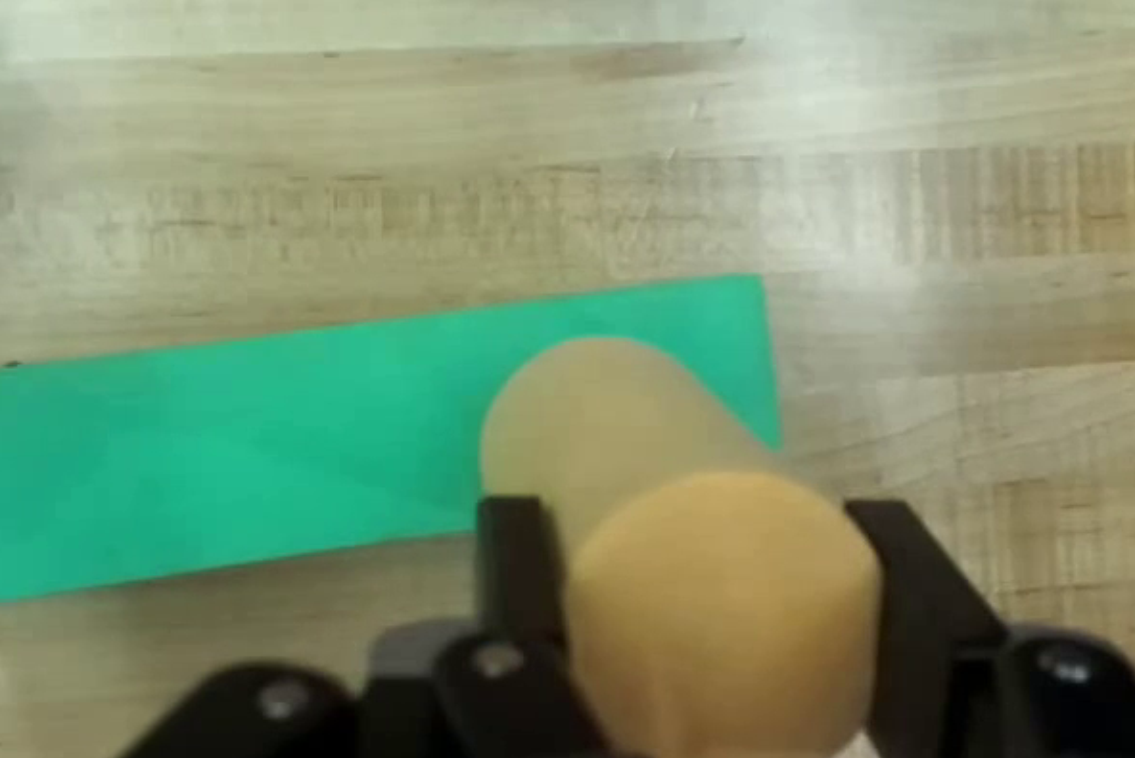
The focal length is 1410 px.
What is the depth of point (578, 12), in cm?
31.1
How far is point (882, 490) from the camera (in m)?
0.329
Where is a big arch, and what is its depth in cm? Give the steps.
Location: (179, 451)
Edges: (303, 331), (335, 550)
Apparent span = √((335 − 303)² + (550 − 331)²) = 221 px
Physical span ≈ 3.6 cm
Distance from the camera = focal length × physical span ÷ apparent span = 1410 × 3.6 ÷ 221 = 23.0 cm
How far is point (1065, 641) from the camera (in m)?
0.130
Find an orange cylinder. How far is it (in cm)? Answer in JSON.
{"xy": [725, 668], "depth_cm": 14.7}
